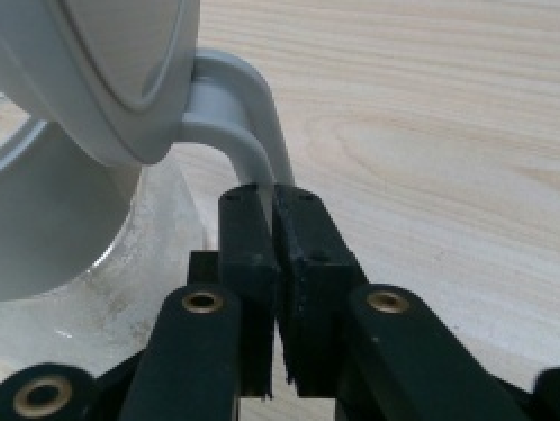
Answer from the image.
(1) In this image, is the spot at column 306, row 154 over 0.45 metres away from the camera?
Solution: no
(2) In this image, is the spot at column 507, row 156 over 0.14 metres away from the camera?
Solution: yes
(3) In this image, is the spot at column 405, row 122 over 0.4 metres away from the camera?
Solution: no
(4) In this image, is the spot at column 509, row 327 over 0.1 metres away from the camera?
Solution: yes
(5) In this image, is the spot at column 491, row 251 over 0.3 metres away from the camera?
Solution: no
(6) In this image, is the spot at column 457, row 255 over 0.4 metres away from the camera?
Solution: no
